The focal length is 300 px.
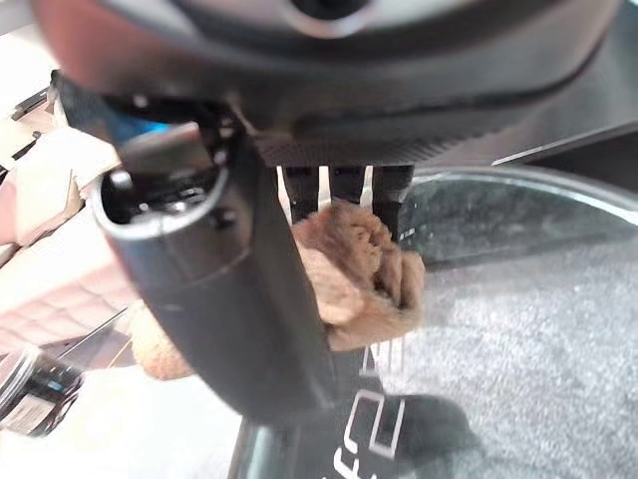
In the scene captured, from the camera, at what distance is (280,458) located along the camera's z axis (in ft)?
0.483

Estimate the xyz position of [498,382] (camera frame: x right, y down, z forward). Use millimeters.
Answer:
(71, 53, 117)

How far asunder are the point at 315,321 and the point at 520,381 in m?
0.092

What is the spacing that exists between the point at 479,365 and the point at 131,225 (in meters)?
0.135

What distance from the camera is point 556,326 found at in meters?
0.119

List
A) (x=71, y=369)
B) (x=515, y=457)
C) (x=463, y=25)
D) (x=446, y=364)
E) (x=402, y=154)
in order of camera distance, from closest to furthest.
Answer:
(x=463, y=25) < (x=402, y=154) < (x=515, y=457) < (x=446, y=364) < (x=71, y=369)

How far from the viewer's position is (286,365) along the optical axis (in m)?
0.068

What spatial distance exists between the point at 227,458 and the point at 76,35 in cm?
19.7

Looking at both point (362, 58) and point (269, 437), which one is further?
point (269, 437)

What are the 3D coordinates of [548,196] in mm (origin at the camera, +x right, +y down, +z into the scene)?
(125, -28, 161)

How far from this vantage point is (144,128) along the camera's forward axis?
4.8 cm

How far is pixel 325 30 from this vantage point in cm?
3.9

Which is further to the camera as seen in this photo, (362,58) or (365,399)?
(365,399)

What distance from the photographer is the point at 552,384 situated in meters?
0.108

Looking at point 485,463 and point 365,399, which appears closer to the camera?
point 485,463

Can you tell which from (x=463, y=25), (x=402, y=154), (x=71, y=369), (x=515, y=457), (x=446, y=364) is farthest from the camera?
(x=71, y=369)

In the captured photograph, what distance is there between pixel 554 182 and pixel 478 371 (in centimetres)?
11.0

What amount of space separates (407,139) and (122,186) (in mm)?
54

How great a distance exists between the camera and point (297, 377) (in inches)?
2.80

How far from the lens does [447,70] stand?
1.75 inches

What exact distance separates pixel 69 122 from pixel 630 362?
0.551ft

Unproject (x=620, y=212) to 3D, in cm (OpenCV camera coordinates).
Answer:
(13.8, -1.7, 13.4)

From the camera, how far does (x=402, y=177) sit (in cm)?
11.6
